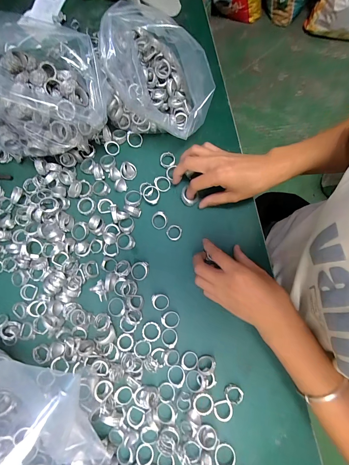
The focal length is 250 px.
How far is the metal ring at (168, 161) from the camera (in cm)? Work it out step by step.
Edge pixels: (167, 151), (167, 168)
Physical size ~ 2.6 cm
Size in pixels = 168 - 151 = 17 px
Depth = focal length * physical size / size in pixels = 250 * 2.6 / 17 = 38.2 cm
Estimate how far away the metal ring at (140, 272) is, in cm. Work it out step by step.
Edge pixels: (139, 261), (139, 281)
Physical size ~ 2.8 cm
Size in pixels = 281 - 261 = 20 px
Depth = focal length * physical size / size in pixels = 250 * 2.8 / 20 = 35.0 cm
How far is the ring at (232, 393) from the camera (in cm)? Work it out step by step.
Edge pixels: (233, 383), (233, 405)
Physical size ~ 2.8 cm
Size in pixels = 405 - 383 = 22 px
Depth = focal length * physical size / size in pixels = 250 * 2.8 / 22 = 31.8 cm
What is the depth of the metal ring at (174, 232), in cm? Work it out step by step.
Edge pixels: (173, 224), (173, 241)
Physical size ~ 2.5 cm
Size in pixels = 241 - 224 = 17 px
Depth = focal length * physical size / size in pixels = 250 * 2.5 / 17 = 36.8 cm
